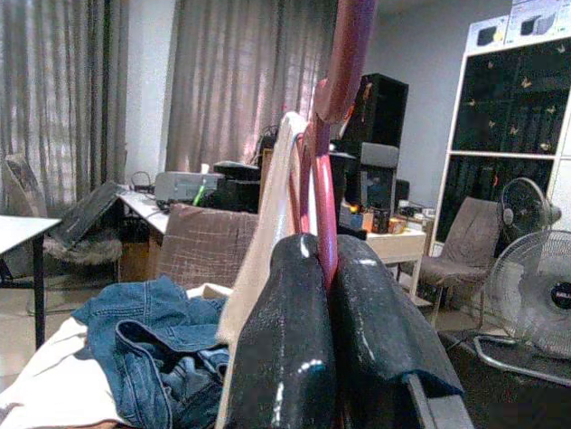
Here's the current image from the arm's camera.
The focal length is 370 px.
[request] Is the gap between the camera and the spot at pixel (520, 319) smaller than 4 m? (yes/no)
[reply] yes
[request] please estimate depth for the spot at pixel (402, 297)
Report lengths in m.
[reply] approx. 0.070 m
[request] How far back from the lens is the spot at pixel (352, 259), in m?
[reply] approx. 0.077 m
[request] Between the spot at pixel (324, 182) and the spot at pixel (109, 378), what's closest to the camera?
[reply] the spot at pixel (324, 182)
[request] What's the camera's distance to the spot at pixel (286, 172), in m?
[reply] approx. 0.165 m
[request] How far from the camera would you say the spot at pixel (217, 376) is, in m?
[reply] approx. 0.447 m
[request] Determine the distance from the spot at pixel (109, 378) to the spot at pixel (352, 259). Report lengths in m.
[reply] approx. 0.475 m
